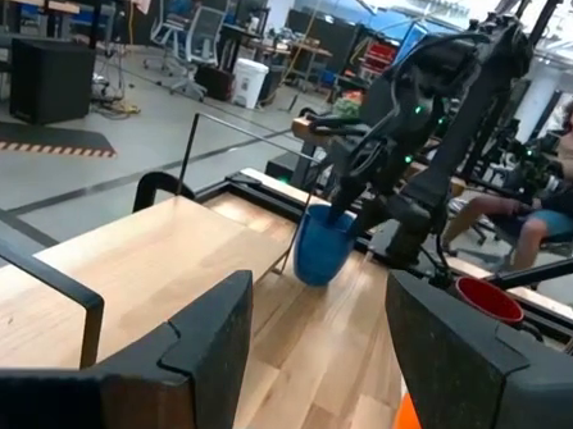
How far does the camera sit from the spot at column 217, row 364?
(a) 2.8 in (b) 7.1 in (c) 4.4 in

a

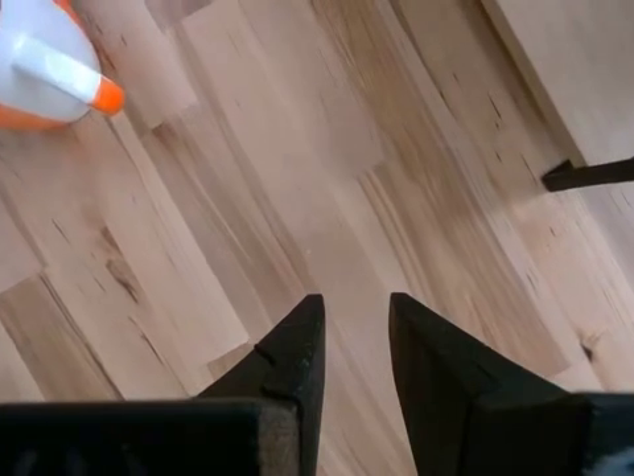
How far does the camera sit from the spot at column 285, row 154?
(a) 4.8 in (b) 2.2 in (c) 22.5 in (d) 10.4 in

d

